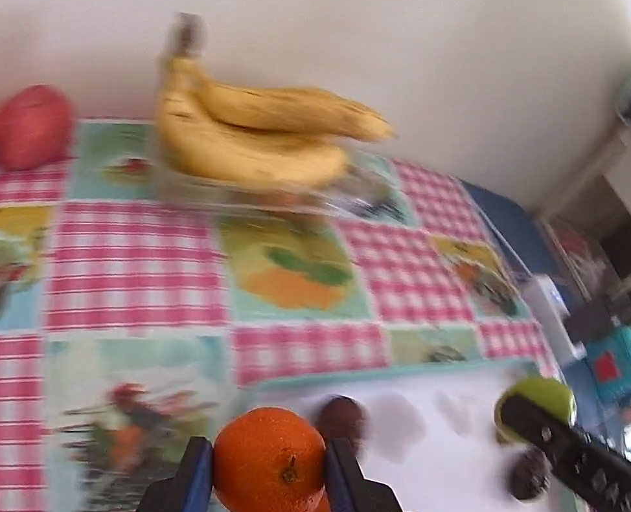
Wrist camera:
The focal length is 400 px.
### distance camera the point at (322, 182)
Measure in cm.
approx. 32.7 centimetres

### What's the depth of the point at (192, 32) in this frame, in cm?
approx. 25.3 centimetres

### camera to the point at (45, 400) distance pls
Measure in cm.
approx. 17.9 centimetres

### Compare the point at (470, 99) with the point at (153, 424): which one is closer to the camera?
the point at (153, 424)

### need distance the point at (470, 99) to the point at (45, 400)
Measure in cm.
approx. 56.0 centimetres

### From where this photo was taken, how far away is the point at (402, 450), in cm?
approx. 25.5 centimetres

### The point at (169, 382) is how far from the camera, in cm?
approx. 22.0 centimetres

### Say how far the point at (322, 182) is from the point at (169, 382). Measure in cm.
approx. 19.7 centimetres

